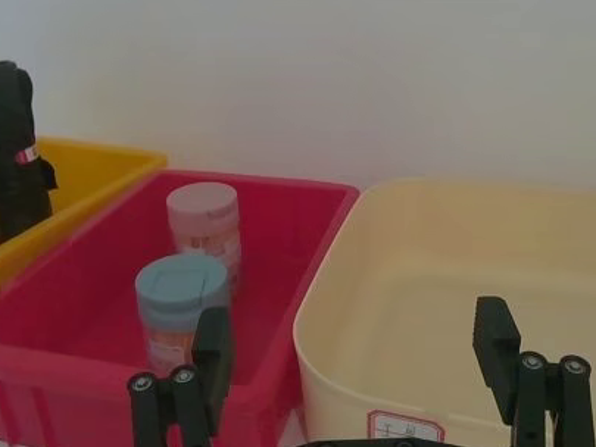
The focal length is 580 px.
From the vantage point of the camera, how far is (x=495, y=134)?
0.47 m

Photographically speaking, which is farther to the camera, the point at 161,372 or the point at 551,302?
the point at 551,302

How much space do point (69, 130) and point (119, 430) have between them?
41.0cm

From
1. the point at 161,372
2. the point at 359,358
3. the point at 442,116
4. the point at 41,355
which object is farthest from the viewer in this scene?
the point at 442,116

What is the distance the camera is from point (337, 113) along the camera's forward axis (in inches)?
19.87

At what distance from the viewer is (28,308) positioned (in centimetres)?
35.1

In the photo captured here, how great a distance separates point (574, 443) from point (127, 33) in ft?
1.70

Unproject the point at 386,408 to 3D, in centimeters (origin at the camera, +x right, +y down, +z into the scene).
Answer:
(3.5, 7.3, 23.0)

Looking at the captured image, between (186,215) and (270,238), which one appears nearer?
(186,215)

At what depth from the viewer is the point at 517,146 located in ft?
1.52

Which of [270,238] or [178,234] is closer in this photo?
[178,234]

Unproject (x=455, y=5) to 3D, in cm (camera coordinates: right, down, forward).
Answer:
(12.1, -16.8, 43.1)

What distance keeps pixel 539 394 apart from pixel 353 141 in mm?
390

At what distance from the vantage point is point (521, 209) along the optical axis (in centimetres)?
42.8

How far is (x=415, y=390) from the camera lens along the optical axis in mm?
354

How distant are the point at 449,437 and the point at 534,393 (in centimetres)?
8.6

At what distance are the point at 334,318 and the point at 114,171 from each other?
0.908 feet

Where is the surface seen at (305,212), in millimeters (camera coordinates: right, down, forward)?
(6, -9, 460)

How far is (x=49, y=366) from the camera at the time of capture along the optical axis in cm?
27.8

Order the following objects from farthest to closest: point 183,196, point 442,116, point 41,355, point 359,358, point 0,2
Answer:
point 0,2 > point 442,116 > point 183,196 > point 359,358 > point 41,355

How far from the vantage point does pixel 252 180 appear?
469mm

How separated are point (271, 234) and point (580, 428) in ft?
1.18

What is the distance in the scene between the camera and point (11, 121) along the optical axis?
0.44 meters
